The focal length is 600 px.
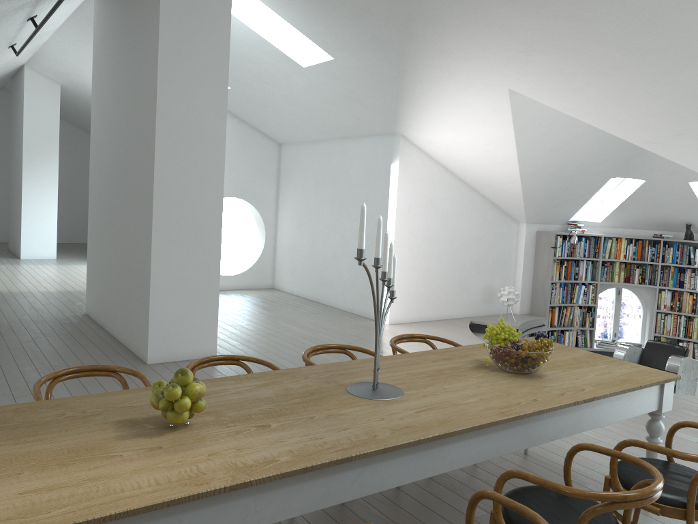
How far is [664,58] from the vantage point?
463 centimetres

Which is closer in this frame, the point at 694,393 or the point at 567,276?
the point at 694,393

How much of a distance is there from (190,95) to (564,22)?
11.1 ft

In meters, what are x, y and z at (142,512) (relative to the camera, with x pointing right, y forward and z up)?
(-0.57, 1.67, -0.74)

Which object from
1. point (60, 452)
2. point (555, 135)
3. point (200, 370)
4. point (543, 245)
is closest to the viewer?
point (60, 452)

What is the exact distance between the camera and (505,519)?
237cm

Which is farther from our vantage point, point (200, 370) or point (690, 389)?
point (690, 389)

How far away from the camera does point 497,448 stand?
8.50 feet

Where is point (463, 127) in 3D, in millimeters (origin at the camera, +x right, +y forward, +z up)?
(1362, 7207, 1390)

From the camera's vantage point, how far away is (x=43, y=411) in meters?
2.32

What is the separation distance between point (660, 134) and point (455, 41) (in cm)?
212

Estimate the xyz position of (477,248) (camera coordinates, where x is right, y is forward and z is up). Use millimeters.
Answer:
(1968, 9254, -74)

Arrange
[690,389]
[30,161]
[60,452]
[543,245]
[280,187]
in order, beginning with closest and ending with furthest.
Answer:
1. [60,452]
2. [690,389]
3. [543,245]
4. [280,187]
5. [30,161]

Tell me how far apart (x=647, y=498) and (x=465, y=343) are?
5381mm

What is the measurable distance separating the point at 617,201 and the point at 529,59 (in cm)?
513

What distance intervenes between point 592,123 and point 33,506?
5.73 m

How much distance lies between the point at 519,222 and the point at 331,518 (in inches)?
291

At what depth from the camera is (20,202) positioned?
13171 millimetres

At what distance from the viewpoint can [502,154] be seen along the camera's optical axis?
7508 mm

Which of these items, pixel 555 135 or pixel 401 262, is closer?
pixel 555 135

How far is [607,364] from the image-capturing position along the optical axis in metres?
3.57

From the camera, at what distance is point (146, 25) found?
5.89 m

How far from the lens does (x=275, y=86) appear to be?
8.33 metres
